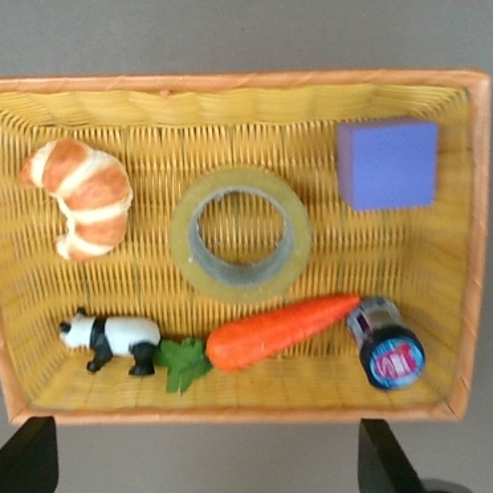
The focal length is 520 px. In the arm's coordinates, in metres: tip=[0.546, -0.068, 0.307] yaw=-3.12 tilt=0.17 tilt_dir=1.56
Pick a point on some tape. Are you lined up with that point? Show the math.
Tape: pixel (225, 281)
Where the gripper would land: (229, 238)
Offset right in the image ≈ -0.003 m
Offset up in the image ≈ -0.026 m
Image right, in the arm's axes = (cos(yaw), sin(yaw)) = (cos(-3.12), sin(-3.12)) = (-1.000, -0.022)
Image up, in the arm's axes = (-sin(yaw), cos(yaw)) = (0.022, -1.000)
Move = offset right × image right + offset up × image up = -0.003 × (-1.000, -0.022) + (-0.026) × (0.022, -1.000) = (0.002, 0.026) m
Goal = tip + move = (0.546, -0.068) + (0.002, 0.026) = (0.548, -0.042) m
Length of the move = √(0.002² + 0.026²) = 0.026 m
Lined up (within 0.02 m)? 0.026 ≥ 0.02, so no
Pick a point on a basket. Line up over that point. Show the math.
Basket: pixel (175, 129)
Where the gripper would land: (229, 238)
Offset right in the image ≈ -0.043 m
Offset up in the image ≈ 0.096 m
Image right, in the arm's axes = (cos(yaw), sin(yaw)) = (cos(-3.12), sin(-3.12)) = (-1.000, -0.022)
Image up, in the arm's axes = (-sin(yaw), cos(yaw)) = (0.022, -1.000)
Move = offset right × image right + offset up × image up = -0.043 × (-1.000, -0.022) + 0.096 × (0.022, -1.000) = (0.045, -0.095) m
Goal = tip + move = (0.546, -0.068) + (0.045, -0.095) = (0.591, -0.163) m
Length of the move = √(0.045² + (-0.095)²) = 0.105 m
Already lined up (within 0.02 m)? 0.105 ≥ 0.02, so no
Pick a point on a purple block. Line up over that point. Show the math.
Purple block: pixel (387, 157)
Where the gripper would land: (229, 238)
Offset right in the image ≈ 0.119 m
Offset up in the image ≈ 0.074 m
Image right, in the arm's axes = (cos(yaw), sin(yaw)) = (cos(-3.12), sin(-3.12)) = (-1.000, -0.022)
Image up, in the arm's axes = (-sin(yaw), cos(yaw)) = (0.022, -1.000)
Move = offset right × image right + offset up × image up = 0.119 × (-1.000, -0.022) + 0.074 × (0.022, -1.000) = (-0.117, -0.077) m
Goal = tip + move = (0.546, -0.068) + (-0.117, -0.077) = (0.429, -0.145) m
Length of the move = √((-0.117)² + (-0.077)²) = 0.140 m
Already lined up (within 0.02 m)? 0.140 ≥ 0.02, so no
